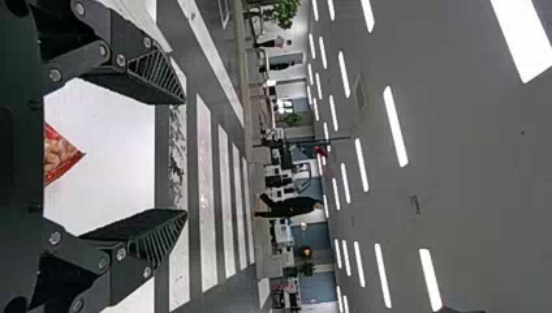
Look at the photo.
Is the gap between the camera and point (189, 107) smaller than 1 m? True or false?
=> False.
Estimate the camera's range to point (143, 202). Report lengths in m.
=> 0.55 m.
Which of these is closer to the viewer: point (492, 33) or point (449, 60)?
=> Closer: point (492, 33)
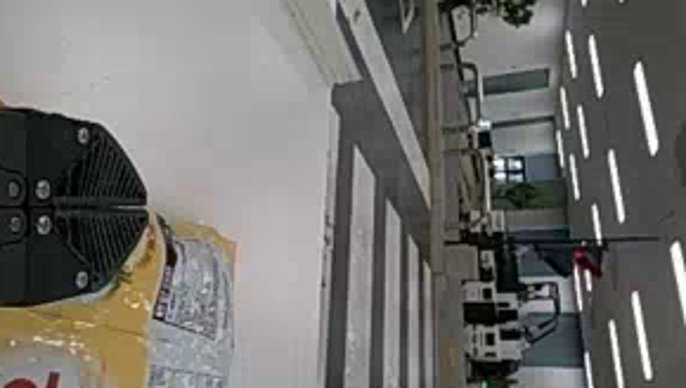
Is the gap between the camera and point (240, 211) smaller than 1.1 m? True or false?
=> True.
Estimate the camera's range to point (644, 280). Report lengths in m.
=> 7.37 m.
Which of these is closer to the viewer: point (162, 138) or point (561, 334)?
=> Closer: point (162, 138)
